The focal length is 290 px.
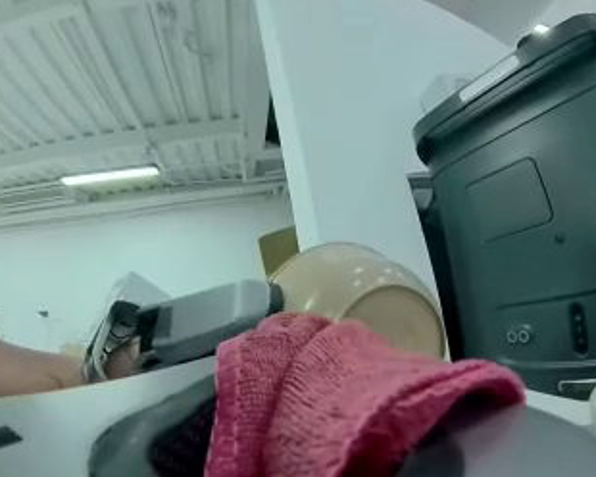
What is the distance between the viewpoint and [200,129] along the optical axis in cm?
288.7

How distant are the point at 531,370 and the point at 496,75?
539 mm

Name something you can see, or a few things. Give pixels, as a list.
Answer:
- cloth [310, 441]
- dark machine [579, 218]
- bowl [368, 291]

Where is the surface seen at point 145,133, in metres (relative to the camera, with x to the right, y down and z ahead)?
(-1.645, -1.105, 2.755)

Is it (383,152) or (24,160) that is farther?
(24,160)

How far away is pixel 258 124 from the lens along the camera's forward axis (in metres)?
2.868

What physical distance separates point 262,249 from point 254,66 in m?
1.556

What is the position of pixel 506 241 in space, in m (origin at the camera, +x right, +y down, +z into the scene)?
(0.397, 0.013, 0.492)

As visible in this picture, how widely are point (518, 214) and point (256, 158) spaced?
10.863ft

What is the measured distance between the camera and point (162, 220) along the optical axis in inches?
147.97

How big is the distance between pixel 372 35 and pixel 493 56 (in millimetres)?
1219

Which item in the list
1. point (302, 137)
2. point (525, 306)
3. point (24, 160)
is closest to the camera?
point (525, 306)

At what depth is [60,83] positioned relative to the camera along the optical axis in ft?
6.075

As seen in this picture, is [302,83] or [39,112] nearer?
[302,83]

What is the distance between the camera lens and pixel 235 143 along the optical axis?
3233 millimetres

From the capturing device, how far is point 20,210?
3.217 meters

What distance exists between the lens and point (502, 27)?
3635mm

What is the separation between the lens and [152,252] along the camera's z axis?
3646 millimetres
